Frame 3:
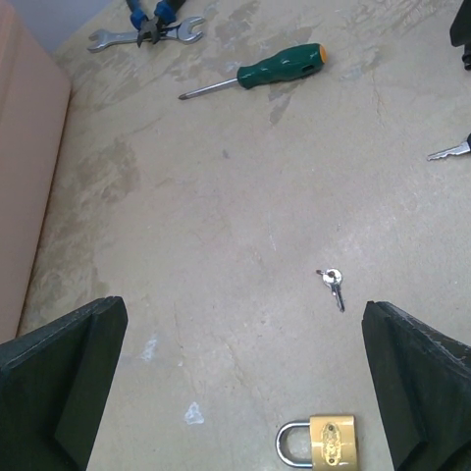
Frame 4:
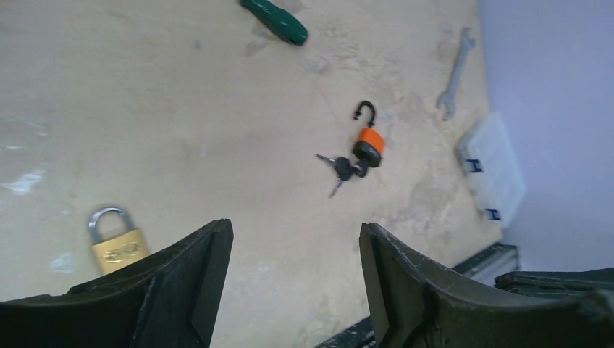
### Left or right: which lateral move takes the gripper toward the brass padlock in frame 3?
right

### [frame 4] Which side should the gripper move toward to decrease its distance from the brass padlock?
left

